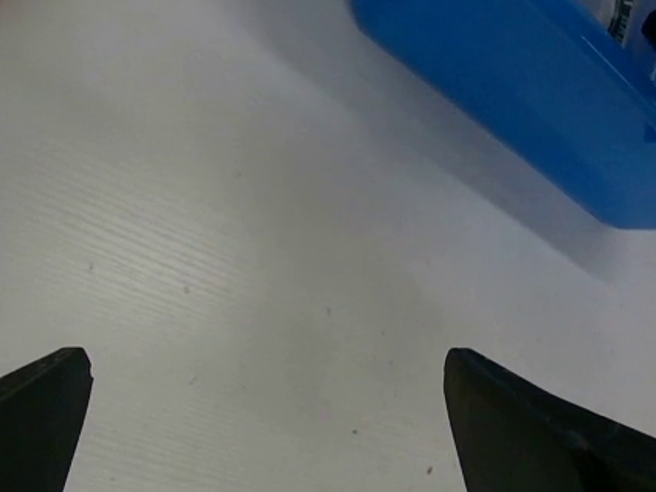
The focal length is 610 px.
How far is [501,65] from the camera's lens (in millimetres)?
360

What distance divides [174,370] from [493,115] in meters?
0.271

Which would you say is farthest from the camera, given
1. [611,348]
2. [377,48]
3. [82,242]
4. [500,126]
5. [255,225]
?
[611,348]

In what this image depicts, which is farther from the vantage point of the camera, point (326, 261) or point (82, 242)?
point (326, 261)

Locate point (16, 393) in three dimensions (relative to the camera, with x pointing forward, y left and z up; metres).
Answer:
(0.104, 0.056, -0.026)

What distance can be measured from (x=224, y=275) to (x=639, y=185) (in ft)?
1.005

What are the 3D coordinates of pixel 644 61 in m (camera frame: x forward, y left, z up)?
(0.352, -0.175, 0.102)

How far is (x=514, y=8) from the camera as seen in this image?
0.307 metres

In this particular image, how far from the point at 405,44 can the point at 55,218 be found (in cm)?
22.8

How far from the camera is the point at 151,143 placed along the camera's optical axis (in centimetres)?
29.4

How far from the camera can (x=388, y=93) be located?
15.50 inches

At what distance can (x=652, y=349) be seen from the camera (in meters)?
0.564

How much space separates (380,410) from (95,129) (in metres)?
0.222

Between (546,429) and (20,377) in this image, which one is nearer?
(546,429)

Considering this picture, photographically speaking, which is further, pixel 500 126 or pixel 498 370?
pixel 500 126

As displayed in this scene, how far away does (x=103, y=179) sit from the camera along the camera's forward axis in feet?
0.910

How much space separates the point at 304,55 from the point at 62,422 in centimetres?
27.9

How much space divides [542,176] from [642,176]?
3.05 inches

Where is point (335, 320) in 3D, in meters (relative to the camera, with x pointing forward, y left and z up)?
(0.348, -0.004, -0.043)

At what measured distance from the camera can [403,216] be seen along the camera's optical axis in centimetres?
39.0

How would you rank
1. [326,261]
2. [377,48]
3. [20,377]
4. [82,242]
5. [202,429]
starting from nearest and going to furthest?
1. [20,377]
2. [82,242]
3. [202,429]
4. [326,261]
5. [377,48]

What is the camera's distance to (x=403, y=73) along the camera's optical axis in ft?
1.327

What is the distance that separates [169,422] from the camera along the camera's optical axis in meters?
0.282
